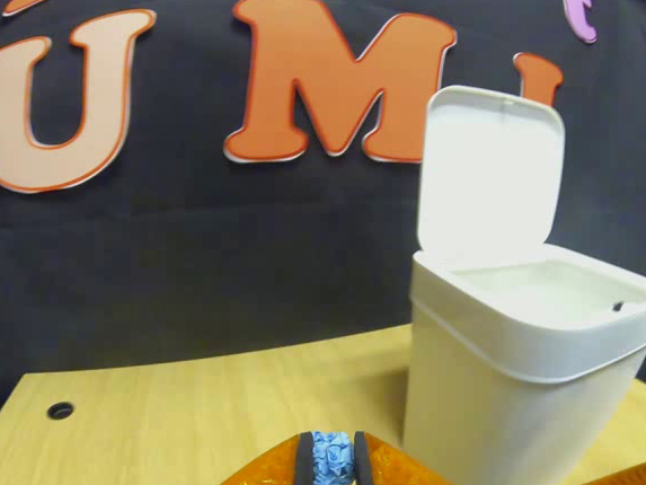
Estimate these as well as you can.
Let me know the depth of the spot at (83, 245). It's roughly 47.0 centimetres from the lens.
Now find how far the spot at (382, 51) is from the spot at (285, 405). roughly 65.3 centimetres
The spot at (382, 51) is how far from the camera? The spot at (382, 51) sits about 49.7 centimetres away.
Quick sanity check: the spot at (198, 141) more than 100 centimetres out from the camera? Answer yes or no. no
